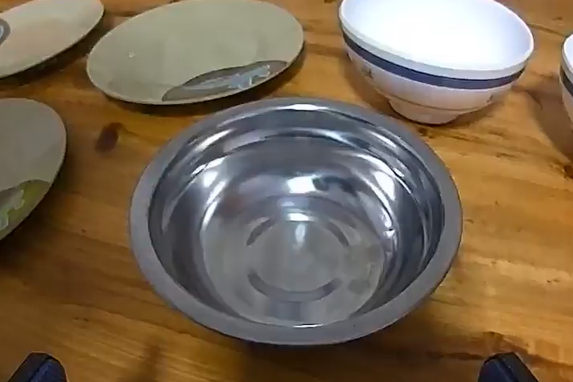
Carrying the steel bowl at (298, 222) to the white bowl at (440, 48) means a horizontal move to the right in the frame.
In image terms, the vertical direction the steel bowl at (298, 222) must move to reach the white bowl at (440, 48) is up.
